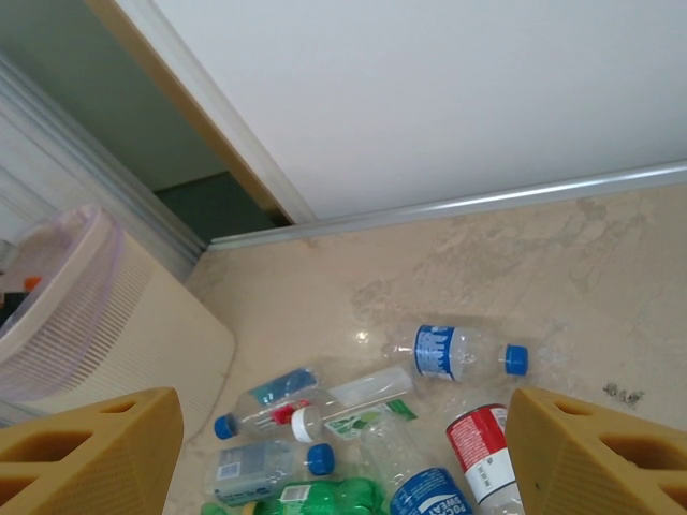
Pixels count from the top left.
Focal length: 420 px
Horizontal move in the image needed to bring the green bottle at column 356, row 496 to the blue Pocari bottle at column 464, row 354: right.
Gripper direction (vertical, image) to get away from the green bottle at column 356, row 496: up.
the on-screen vertical direction for getting the blue Pocari bottle at column 464, row 354 to the blue cap at column 320, row 455 is down
The correct sideways move for the gripper to avoid the blue cap at column 320, row 455 is to the right.
